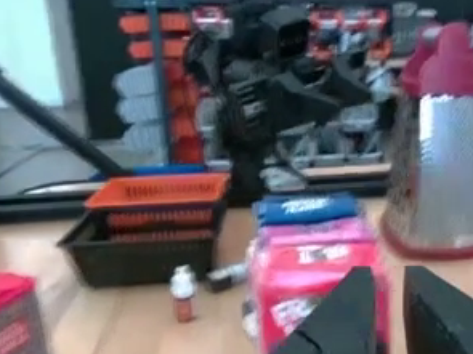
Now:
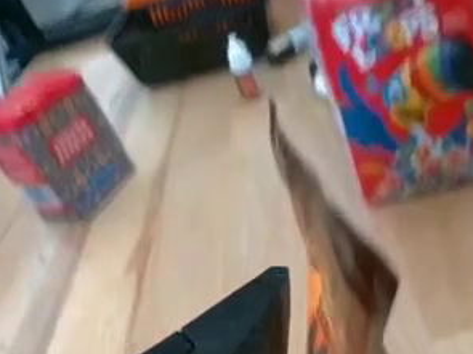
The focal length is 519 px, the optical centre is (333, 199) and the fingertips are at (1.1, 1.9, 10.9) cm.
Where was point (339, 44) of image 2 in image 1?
[276, 320]
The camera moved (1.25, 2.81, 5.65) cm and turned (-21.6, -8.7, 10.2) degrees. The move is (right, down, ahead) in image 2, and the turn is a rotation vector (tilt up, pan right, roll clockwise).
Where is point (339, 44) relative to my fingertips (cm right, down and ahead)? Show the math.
Same point in image 1: (276, 320)
Lens distortion: small
Without the rotation = (276, 320) rotated by (21.6, 8.7, -10.2) degrees = (360, 123)
Shift in y = 123 − 44 = 79 px
Pixels from centre = 123 − 199 = -76 px
Depth = (focal length × move down − pixels from centre × move ahead) / shift = (519 × 2.81 − (-76) × 5.65) / 79 = (1458.39 − (-429.4)) / 79 = 1887.79 / 79 = 23.9 cm
Right of the camera = (x − centre x) × depth / focal length = (339 − 333) × 23.9 / 519 = 0.3 cm
Down from the camera = (y − centre y) × depth / focal length = (44 − 199) × 23.9 / 519 = -7.1 cm
Offset = (right, down, depth) − fingertips = (0.3, -7.1, 23.9) − (1.1, 1.9, 10.9) = (-0.8, -9.0, 13.0) cm
Would the fingertips close on that exact spot? no
